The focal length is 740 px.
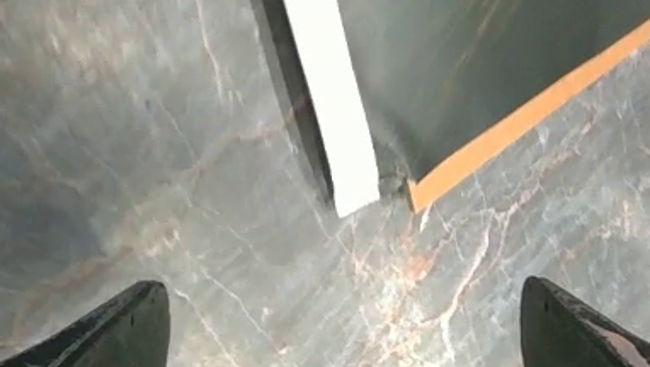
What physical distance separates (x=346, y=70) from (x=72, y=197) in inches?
2.77

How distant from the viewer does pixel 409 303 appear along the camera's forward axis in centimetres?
22.5

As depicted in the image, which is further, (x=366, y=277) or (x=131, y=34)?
(x=366, y=277)

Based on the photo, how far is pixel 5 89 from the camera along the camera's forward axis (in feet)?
0.444

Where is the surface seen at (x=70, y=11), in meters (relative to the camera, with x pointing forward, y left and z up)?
(0.138, 0.047, 0.032)

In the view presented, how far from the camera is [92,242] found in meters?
0.155

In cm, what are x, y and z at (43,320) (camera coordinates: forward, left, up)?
(15.3, 5.8, -2.8)

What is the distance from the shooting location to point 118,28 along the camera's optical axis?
14.5 cm

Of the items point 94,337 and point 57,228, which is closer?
point 94,337

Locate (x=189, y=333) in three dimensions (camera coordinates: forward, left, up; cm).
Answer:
(17.7, 3.2, -3.6)

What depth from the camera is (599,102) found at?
10.20 inches

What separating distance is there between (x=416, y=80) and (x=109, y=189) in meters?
0.084

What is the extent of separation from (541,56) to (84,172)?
141mm

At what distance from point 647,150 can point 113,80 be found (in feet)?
0.732

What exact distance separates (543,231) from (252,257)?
0.408ft

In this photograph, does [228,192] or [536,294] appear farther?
[228,192]

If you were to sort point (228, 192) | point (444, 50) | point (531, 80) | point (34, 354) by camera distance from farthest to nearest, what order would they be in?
point (531, 80)
point (444, 50)
point (228, 192)
point (34, 354)

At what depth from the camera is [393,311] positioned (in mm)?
222

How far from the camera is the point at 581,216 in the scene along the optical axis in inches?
10.80

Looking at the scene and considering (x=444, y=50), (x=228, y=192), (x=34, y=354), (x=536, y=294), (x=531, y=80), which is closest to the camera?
(x=34, y=354)

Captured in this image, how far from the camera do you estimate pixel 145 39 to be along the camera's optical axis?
0.490 feet

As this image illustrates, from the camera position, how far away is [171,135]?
159 millimetres
